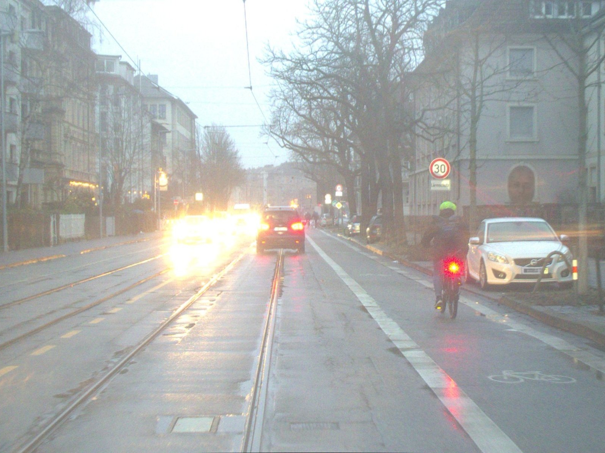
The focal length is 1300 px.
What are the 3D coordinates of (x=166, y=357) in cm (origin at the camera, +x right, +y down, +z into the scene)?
(-152, 145, 1443)

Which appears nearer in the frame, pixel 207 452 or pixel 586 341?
pixel 207 452

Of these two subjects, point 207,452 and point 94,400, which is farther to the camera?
point 94,400

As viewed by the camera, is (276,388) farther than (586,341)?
No

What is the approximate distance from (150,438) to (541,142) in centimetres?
5720

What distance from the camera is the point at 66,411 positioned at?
10583mm

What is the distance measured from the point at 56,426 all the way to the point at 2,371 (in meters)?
3.86

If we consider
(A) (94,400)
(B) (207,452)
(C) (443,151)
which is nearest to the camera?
(B) (207,452)

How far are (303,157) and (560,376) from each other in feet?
81.9

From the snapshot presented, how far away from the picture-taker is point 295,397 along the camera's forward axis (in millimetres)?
11216

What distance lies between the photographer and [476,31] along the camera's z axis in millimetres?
36577

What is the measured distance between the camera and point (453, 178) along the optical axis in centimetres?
3699

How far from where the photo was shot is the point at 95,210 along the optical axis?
7667 centimetres

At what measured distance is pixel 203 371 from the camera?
13188mm

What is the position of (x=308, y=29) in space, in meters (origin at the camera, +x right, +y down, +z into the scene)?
(0.27, -8.91, 58.84)

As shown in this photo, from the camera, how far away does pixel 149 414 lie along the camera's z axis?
404 inches

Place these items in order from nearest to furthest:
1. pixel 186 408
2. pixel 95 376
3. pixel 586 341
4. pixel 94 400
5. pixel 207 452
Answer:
1. pixel 207 452
2. pixel 186 408
3. pixel 94 400
4. pixel 95 376
5. pixel 586 341

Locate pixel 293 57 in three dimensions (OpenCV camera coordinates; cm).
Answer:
(-42, -743, 5740)

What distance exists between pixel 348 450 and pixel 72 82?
61100mm

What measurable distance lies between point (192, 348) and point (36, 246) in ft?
136

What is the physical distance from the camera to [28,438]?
30.7ft

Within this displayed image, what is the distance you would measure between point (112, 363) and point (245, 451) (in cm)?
555

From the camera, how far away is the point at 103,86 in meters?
67.8
